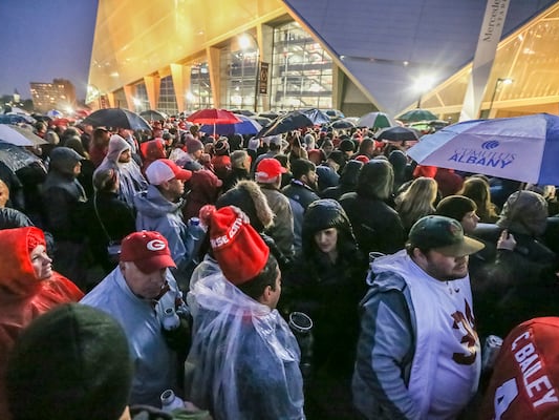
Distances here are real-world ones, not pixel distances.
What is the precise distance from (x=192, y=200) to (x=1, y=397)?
8.80 feet

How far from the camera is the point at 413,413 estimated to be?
182 centimetres

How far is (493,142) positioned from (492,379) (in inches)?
66.0

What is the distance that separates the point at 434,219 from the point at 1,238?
225 cm

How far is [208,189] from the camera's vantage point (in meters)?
3.92

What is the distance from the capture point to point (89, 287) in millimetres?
4002

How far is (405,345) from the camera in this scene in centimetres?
176

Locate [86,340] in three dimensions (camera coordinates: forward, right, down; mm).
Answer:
(817, -485, 328)

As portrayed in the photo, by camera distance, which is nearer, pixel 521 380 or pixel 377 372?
pixel 521 380

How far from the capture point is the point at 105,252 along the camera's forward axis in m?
3.24

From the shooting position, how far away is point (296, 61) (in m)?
37.3

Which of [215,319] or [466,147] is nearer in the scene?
[215,319]

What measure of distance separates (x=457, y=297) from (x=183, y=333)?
161 cm

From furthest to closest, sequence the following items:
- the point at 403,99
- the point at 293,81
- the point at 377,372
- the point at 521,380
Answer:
the point at 293,81 → the point at 403,99 → the point at 377,372 → the point at 521,380

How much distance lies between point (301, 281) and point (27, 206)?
3741mm

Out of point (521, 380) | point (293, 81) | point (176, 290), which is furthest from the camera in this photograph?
point (293, 81)

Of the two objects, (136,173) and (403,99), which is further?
(403,99)

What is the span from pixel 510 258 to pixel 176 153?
532cm

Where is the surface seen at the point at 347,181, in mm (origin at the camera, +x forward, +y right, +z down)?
(4270, 878, -373)

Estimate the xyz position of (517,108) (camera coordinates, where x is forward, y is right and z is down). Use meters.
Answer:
(28.93, 20.59, -8.76)

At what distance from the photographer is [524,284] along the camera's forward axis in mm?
2431

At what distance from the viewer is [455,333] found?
1.83 meters

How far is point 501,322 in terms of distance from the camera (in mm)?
2552
